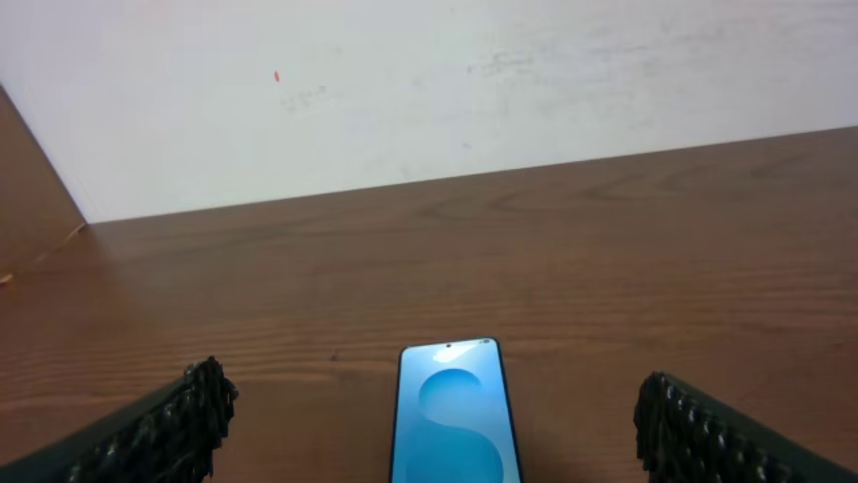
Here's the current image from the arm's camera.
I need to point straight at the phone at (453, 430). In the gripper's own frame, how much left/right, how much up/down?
Right by 0.5 inches and down by 5.8 inches

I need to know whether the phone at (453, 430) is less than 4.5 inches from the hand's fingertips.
No

